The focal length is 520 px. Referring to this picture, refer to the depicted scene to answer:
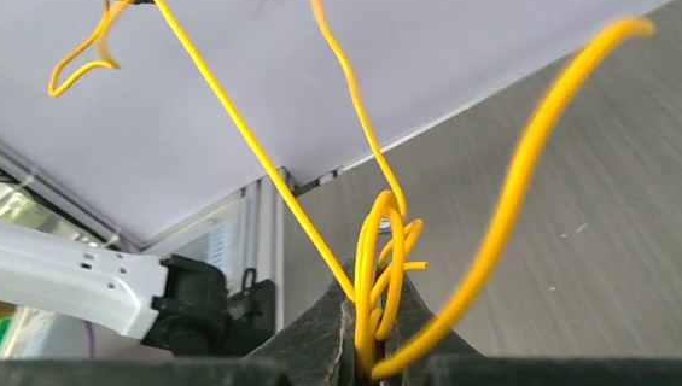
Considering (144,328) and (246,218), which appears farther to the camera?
(246,218)

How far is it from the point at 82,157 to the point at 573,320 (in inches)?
26.63

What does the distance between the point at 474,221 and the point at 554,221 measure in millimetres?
83

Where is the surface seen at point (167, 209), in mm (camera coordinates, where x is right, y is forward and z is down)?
(-271, 845, 27)

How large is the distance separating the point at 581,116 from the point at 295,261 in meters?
0.374

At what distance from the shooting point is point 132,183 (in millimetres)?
806

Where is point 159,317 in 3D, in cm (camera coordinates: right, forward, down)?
(-16.0, 47.3, 11.1)

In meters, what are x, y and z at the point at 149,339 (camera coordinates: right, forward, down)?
(-0.173, 0.481, 0.133)

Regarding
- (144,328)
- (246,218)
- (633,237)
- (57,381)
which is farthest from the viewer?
(246,218)

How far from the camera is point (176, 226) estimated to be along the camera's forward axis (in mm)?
860

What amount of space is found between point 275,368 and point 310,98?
0.704 m

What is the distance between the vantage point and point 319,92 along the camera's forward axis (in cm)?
72.2

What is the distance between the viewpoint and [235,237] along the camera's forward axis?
75.6cm

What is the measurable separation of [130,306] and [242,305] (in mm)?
177

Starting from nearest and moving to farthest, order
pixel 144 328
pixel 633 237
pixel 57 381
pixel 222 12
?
pixel 57 381, pixel 633 237, pixel 144 328, pixel 222 12

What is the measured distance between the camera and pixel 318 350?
0.274 ft

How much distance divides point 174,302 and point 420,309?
41.5 centimetres

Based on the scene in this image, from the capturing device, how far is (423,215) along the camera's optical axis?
23.02 inches

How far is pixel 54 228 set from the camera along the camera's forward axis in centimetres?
81.5

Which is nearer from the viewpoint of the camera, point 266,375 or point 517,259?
point 266,375

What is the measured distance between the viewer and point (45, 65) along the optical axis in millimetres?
673

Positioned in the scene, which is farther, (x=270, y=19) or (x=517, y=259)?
(x=270, y=19)

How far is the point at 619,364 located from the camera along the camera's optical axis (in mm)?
33
